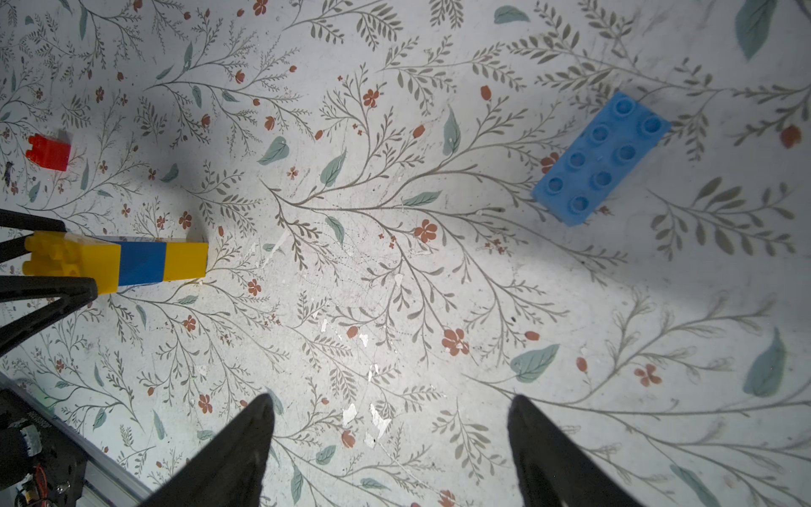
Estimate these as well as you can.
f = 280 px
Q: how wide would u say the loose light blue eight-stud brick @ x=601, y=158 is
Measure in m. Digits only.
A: 0.031
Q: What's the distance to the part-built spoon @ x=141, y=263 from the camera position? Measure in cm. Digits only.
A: 21.9
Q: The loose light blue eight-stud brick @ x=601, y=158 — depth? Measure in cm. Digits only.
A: 15.7
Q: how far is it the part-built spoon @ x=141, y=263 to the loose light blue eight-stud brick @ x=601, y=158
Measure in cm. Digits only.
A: 32.0
